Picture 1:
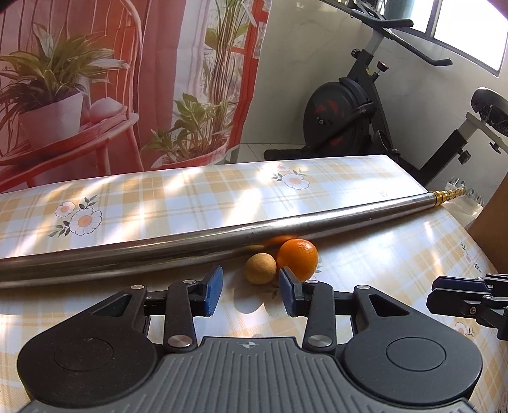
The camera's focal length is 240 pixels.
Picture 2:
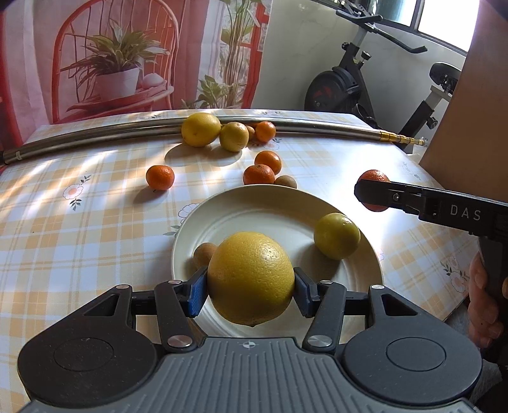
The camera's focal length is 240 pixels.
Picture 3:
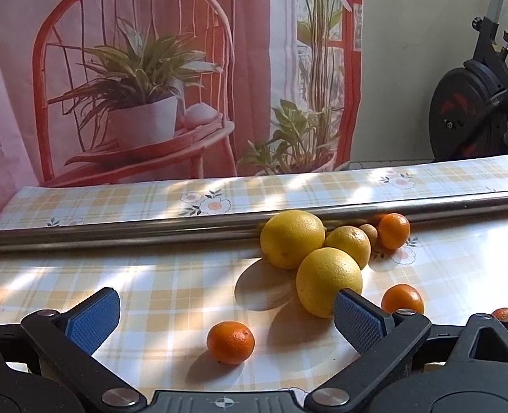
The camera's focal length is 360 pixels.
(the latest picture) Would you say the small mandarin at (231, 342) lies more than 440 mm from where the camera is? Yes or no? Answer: No
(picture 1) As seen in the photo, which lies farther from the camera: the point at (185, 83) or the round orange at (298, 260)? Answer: The point at (185, 83)
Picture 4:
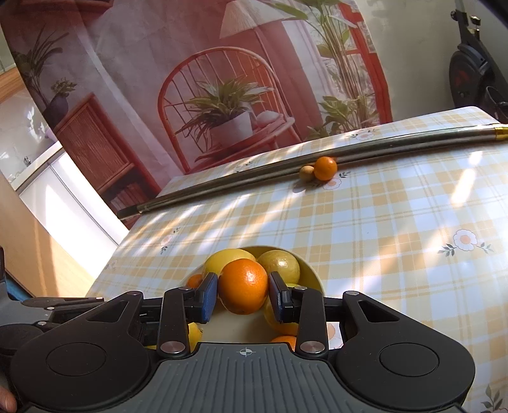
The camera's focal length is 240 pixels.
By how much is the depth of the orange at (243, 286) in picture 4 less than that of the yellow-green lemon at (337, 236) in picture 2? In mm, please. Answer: 91 mm
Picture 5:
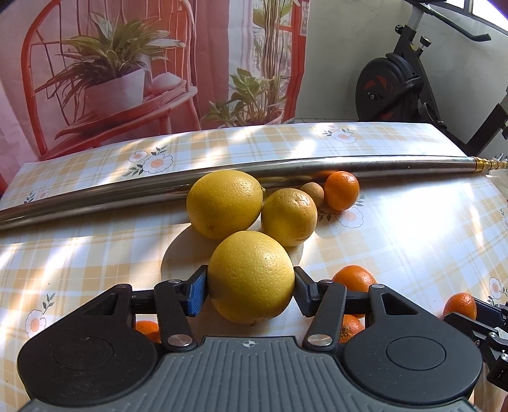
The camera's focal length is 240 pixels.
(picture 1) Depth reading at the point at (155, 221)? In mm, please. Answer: 218 mm
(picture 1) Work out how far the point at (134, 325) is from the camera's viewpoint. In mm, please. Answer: 66 mm
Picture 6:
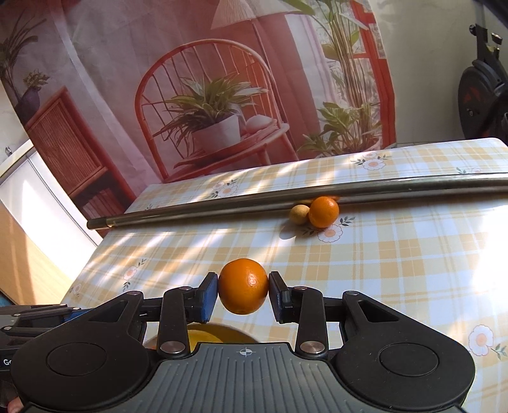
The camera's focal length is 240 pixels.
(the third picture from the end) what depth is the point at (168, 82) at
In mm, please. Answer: 599 mm
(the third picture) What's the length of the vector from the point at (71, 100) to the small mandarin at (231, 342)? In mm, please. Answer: 475 mm
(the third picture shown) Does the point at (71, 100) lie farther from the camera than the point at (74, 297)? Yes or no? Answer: Yes
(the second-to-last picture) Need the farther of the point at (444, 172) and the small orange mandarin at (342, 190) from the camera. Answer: The point at (444, 172)
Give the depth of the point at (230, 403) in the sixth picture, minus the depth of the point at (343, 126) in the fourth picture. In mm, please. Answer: -770 mm
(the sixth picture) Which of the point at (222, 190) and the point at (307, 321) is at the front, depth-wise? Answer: The point at (307, 321)
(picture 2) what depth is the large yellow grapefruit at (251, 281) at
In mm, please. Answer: 112 mm
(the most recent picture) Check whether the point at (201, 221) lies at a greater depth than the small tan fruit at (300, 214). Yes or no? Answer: Yes
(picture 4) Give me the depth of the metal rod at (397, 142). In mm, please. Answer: 294 mm
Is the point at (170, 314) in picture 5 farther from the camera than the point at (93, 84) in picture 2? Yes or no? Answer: No
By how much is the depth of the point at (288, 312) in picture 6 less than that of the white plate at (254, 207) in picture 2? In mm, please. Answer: 160 mm
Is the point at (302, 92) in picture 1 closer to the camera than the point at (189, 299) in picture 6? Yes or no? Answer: No
